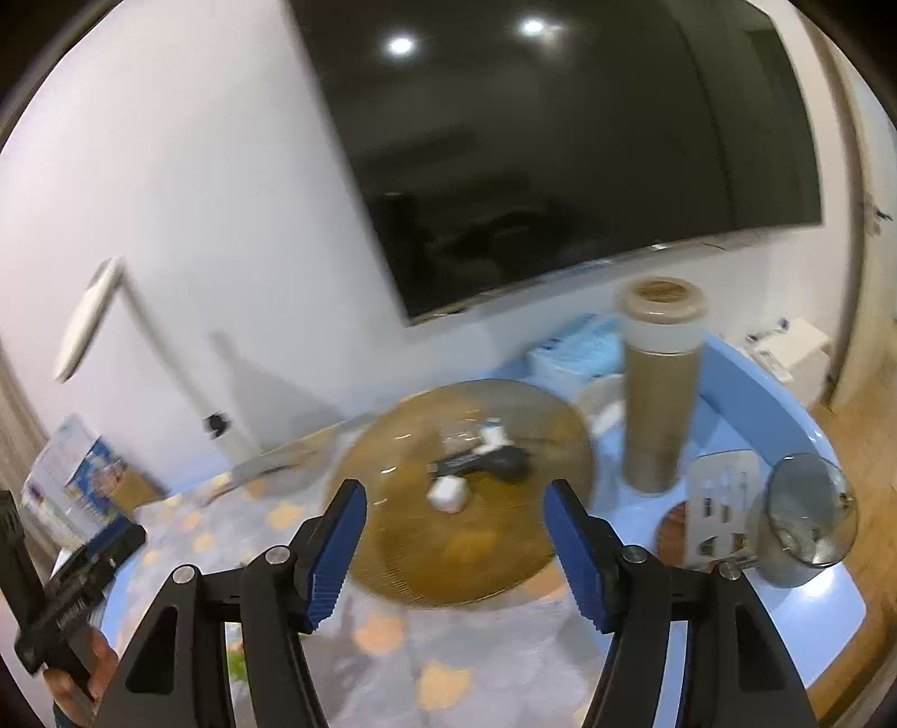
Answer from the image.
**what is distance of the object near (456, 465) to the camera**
15.3 in

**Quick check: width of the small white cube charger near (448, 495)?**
1.5 in

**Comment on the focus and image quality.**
Somewhat blurry, with wide-angle distortion

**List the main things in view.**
Screen, desk lamp, round tray, canister, glass cup, slotted utensil, gripper

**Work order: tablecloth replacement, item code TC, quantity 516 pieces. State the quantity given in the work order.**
The work order gives a quantity of 516 pieces.

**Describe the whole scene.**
A two-fingered black gripper with blue pads reaches over a table covered by a grey cloth with orange spots. A round amber tray on the table holds a few small white and black objects, with a tall tan canister and a glass cup to its right. A large dark screen hangs on the white wall behind, and a white desk lamp stands to the left.

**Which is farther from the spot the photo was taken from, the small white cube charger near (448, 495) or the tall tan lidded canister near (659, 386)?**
The small white cube charger

